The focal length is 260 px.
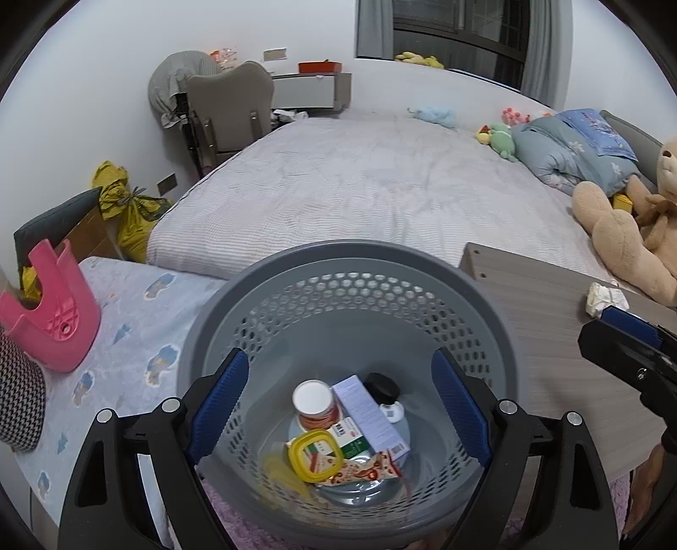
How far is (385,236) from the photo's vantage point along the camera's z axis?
46.8 centimetres

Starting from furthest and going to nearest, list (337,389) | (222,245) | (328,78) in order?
(328,78) → (222,245) → (337,389)

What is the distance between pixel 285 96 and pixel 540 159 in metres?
1.31

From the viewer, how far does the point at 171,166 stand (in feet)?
4.11

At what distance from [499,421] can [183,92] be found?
1.55 meters

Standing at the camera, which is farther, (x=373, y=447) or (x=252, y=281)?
(x=373, y=447)

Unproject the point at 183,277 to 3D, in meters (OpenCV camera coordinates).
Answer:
(-0.334, -0.024, 0.486)

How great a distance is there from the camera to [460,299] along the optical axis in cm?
23.0

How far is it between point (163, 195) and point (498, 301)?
1753mm

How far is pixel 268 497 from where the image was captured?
0.393 feet

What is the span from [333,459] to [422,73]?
1.86 m

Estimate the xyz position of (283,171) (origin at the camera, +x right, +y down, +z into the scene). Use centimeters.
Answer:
(-15.7, -32.6, 66.1)

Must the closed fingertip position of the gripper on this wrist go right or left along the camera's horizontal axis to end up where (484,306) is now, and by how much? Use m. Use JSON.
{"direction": "right", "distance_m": 0.128}

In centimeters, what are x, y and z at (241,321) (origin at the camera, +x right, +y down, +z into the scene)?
(-9.3, 3.1, 23.4)

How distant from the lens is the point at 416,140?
3.113ft

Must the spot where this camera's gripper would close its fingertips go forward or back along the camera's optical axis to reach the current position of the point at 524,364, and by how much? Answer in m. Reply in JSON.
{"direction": "forward", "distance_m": 0.023}

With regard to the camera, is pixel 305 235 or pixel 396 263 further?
pixel 305 235

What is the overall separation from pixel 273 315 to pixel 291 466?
22.0 centimetres

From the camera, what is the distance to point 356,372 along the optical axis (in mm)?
392

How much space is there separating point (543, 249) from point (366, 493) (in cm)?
62.6

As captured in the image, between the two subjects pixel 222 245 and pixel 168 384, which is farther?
pixel 222 245

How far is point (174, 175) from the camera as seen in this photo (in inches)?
51.75

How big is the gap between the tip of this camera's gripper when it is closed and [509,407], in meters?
0.09

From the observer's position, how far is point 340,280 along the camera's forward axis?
0.947 ft

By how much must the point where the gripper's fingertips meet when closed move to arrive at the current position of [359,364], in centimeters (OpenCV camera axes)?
(2.9, 7.9, 25.0)

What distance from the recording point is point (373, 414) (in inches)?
13.75

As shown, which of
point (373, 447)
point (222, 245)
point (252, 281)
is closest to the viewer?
point (252, 281)
